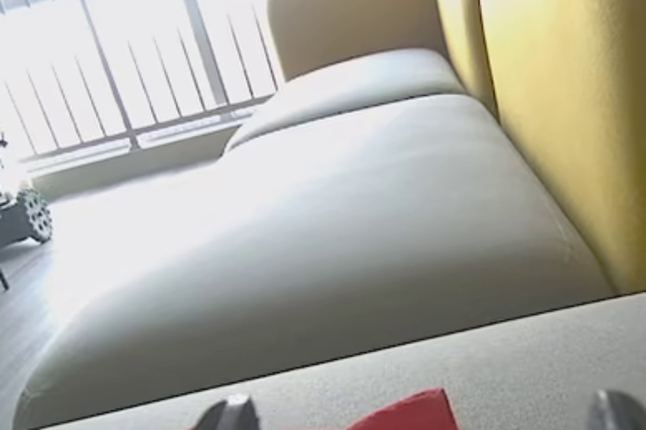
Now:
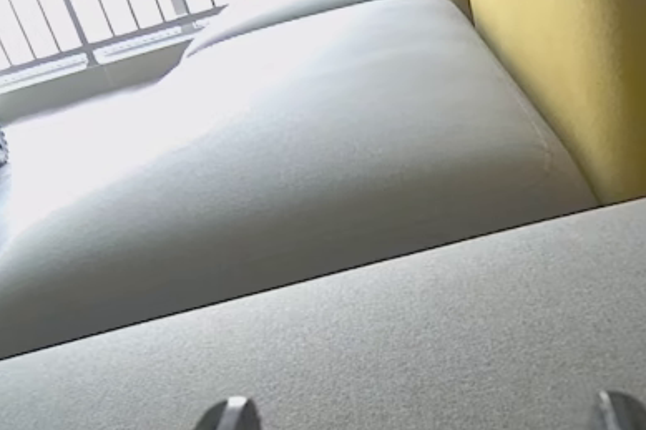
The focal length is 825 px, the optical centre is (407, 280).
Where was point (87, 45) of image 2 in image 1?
[130, 131]
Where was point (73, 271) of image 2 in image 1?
[135, 344]
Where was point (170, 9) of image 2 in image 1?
[211, 99]
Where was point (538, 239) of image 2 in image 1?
[560, 325]
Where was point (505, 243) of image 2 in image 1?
[531, 327]
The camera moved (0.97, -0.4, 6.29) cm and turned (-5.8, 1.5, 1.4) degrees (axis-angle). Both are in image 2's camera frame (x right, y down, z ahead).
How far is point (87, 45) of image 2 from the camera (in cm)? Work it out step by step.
Same point in image 1: (130, 131)
Lens distortion: small
Without the rotation = (130, 131) rotated by (5.8, -1.5, -1.4) degrees = (94, 48)
Parallax in x = 94 - 87 = 7 px, too small to triangulate
Depth ≈ 334.5 cm
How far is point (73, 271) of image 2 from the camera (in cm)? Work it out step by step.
Same point in image 1: (135, 344)
Lens distortion: small
Without the rotation = (135, 344) rotated by (5.8, -1.5, -1.4) degrees = (112, 267)
Parallax in x = 112 - 73 = 39 px
Pixels from centre = 112 - 407 = -295 px
Depth = (focal length × move right - pixels from centre × move ahead) / parallax = (825 × 0.97 - (-295) × 6.29) / 39 = (800.25 - (-1855.55)) / 39 = 2655.8 / 39 = 68.1 cm
